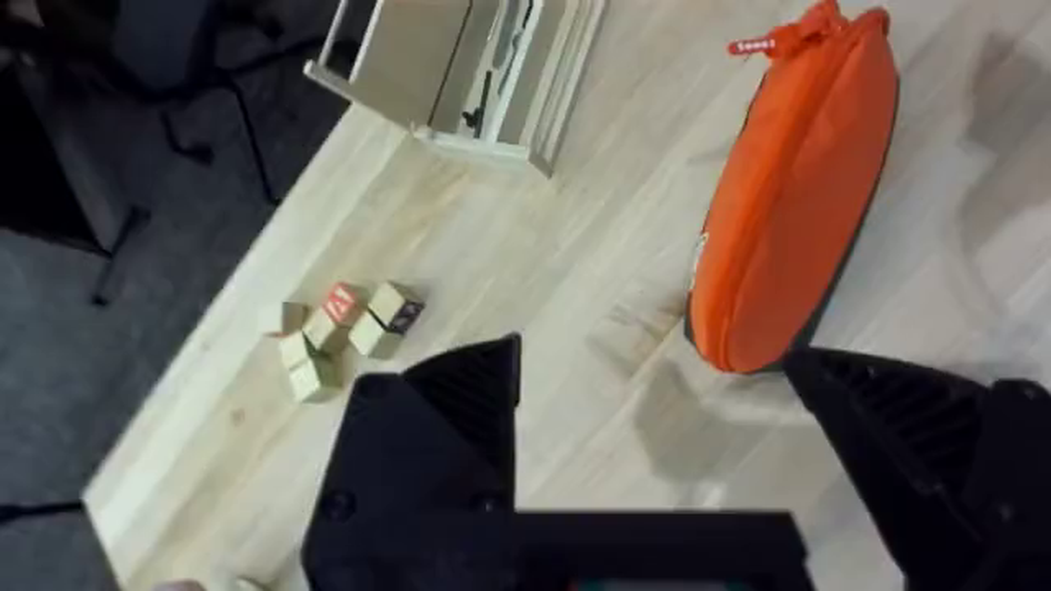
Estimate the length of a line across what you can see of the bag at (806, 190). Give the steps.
Physical span: about 8.8 cm
Edges: (719, 176), (868, 201)
Span in the image = sqrt((868 - 719)^2 + (201 - 176)^2) = 151 px
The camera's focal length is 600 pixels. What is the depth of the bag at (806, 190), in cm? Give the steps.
Depth = focal length * physical span / span in the image = 600 * 8.8 / 151 = 35.0 cm
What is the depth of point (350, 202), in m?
0.599
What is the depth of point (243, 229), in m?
1.941
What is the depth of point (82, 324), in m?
2.269
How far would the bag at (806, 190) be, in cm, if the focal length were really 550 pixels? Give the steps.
Depth = focal length * physical span / span in the image = 550 * 8.8 / 151 = 32.1 cm
